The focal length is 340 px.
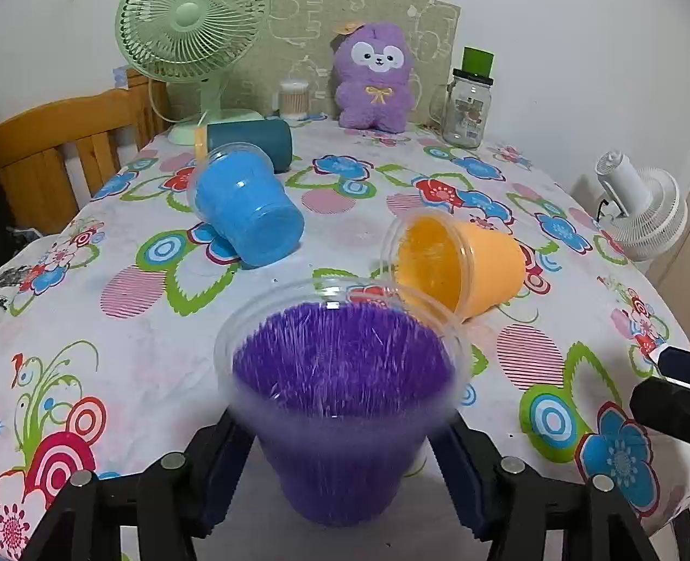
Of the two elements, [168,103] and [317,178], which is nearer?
[317,178]

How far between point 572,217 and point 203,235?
0.467 meters

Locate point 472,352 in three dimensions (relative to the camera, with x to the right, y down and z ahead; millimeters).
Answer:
(82, 45, 199)

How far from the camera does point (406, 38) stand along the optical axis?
52.3cm

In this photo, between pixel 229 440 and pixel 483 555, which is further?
pixel 483 555

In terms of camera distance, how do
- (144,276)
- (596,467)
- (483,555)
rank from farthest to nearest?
1. (144,276)
2. (596,467)
3. (483,555)

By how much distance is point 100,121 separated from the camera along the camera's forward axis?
1.637 ft

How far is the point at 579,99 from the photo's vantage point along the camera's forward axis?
59.0 centimetres

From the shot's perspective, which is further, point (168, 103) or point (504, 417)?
point (168, 103)

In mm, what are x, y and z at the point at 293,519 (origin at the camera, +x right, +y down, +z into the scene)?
(-23, 104, 118)

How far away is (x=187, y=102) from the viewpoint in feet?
1.830

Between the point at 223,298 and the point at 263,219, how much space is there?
0.198ft

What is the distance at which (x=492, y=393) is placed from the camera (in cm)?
17.7

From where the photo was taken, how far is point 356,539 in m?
0.113

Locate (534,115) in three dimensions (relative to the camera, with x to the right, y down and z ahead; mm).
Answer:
(446, -401, 630)

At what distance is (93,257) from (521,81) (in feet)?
2.720

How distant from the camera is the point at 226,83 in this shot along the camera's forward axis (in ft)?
1.795

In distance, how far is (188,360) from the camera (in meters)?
0.177

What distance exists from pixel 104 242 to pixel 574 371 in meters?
0.414

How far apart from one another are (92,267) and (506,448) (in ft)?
1.108

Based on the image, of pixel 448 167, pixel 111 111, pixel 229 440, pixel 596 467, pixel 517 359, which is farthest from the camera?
pixel 111 111

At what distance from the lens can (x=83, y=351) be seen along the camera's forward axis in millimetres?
169

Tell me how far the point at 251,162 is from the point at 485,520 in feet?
0.832
